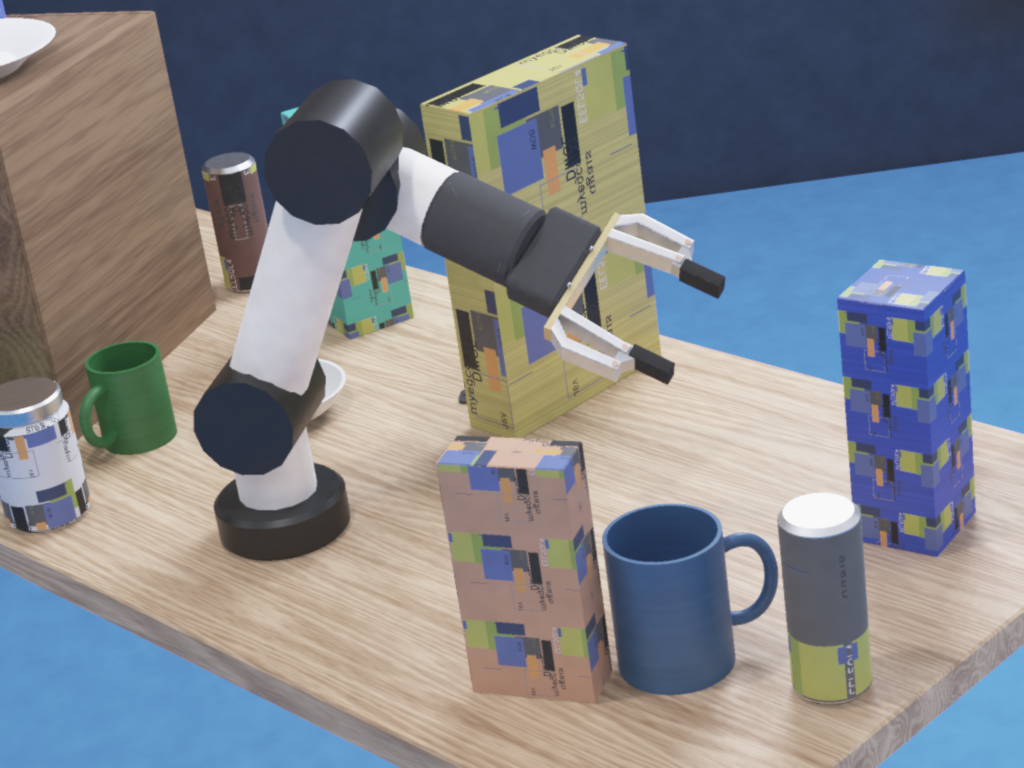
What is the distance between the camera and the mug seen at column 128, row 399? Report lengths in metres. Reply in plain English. It's 1.89 metres away.
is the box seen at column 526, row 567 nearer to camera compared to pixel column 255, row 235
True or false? True.
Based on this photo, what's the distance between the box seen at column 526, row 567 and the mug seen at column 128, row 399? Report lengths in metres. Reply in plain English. Somewhere around 0.57 metres.
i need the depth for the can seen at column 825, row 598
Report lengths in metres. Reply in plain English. Depth: 1.40 metres.
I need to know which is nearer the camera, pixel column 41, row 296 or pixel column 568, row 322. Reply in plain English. Should be pixel column 568, row 322.
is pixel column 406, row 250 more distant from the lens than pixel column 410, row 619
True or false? True.
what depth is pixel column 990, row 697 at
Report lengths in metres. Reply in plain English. Around 2.69 metres.
